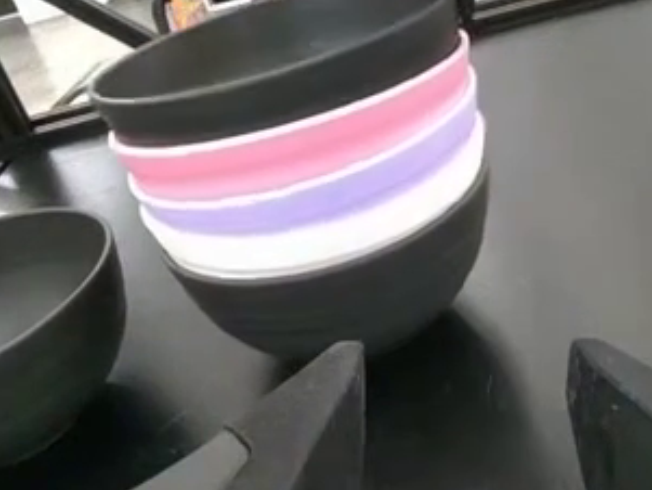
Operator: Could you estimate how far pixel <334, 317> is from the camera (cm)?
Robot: 26.8
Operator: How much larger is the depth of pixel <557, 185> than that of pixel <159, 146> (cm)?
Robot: 15.6
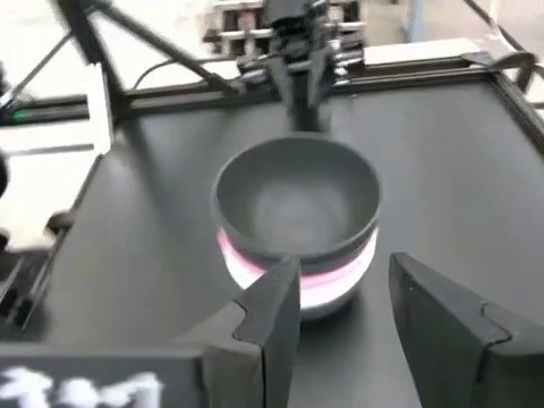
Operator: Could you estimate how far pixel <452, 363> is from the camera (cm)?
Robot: 6.4
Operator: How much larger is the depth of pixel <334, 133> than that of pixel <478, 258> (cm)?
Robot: 21.7
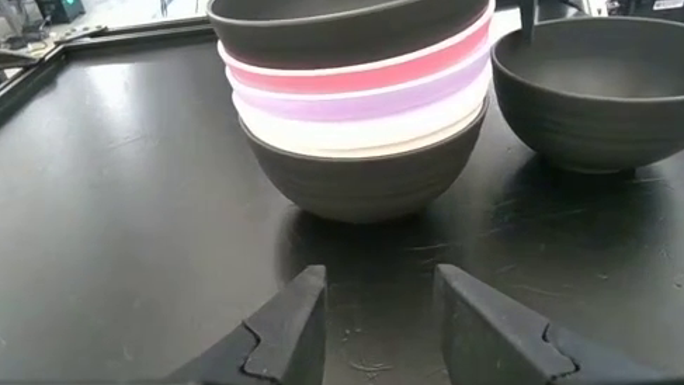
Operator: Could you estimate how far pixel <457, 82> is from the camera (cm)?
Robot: 21.0
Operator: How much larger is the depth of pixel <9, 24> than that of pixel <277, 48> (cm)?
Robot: 356.9
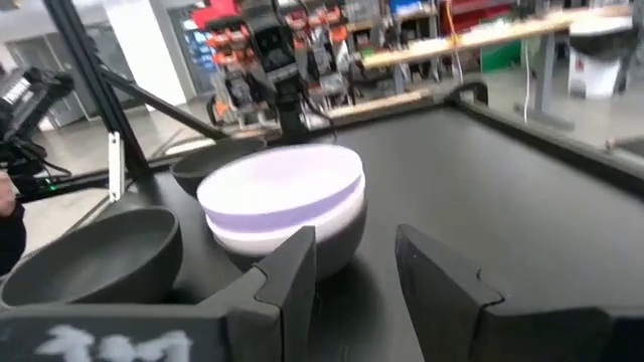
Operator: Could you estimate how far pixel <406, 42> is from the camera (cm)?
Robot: 283.9
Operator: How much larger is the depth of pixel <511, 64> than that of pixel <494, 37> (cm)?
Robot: 180.8
